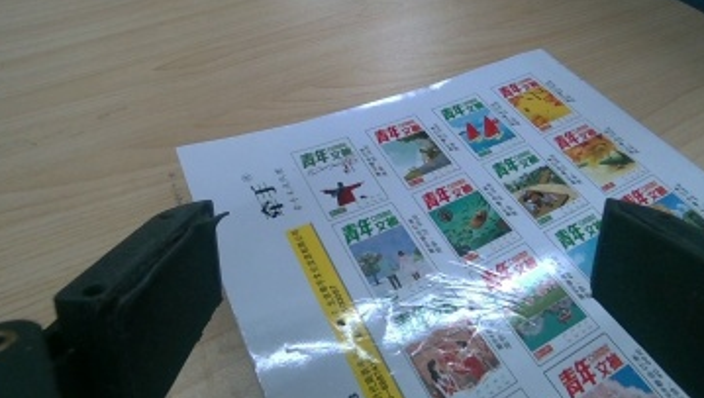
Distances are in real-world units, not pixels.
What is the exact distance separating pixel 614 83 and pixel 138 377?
0.840 ft

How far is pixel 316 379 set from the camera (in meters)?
0.121

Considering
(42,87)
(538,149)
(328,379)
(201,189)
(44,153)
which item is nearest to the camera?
(328,379)

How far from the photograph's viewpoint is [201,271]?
0.085m

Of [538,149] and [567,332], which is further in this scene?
[538,149]

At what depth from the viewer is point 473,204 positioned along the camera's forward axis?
0.523ft

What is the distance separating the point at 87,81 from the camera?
0.229 meters

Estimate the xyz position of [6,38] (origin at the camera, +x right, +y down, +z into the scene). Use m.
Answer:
(-0.205, -0.095, 0.253)

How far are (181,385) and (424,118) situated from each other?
137 mm

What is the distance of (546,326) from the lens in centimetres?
13.2

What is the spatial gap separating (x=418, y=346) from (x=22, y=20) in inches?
12.02

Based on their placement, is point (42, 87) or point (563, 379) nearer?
point (563, 379)

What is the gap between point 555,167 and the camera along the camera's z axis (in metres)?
0.170

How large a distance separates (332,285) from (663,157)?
14.7 centimetres

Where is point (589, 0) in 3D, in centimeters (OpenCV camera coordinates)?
(15.7, -13.1, 27.6)

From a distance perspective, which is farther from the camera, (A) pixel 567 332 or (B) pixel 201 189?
(B) pixel 201 189

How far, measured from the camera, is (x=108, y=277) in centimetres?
6.4

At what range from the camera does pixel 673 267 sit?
72mm

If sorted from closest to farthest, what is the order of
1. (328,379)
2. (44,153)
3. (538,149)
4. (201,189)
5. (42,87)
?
(328,379) → (201,189) → (538,149) → (44,153) → (42,87)

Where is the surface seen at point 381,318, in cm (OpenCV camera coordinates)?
(0.9, 3.7, 13.3)

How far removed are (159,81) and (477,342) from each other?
203 mm

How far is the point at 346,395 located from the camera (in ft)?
0.391

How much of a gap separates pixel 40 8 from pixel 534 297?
33.1cm
